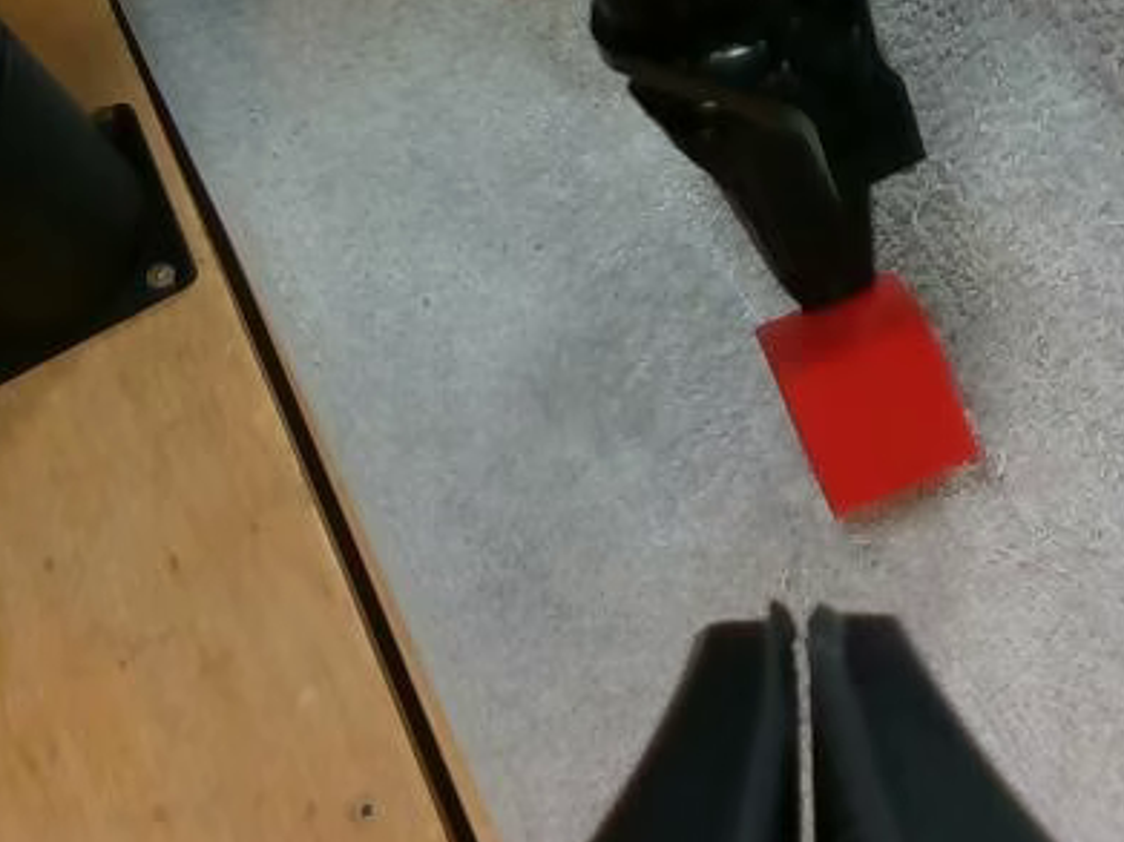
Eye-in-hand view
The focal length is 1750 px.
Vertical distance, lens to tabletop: 0.419 meters.
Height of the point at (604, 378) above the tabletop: 0.000 meters.
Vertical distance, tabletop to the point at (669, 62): 0.134 meters.
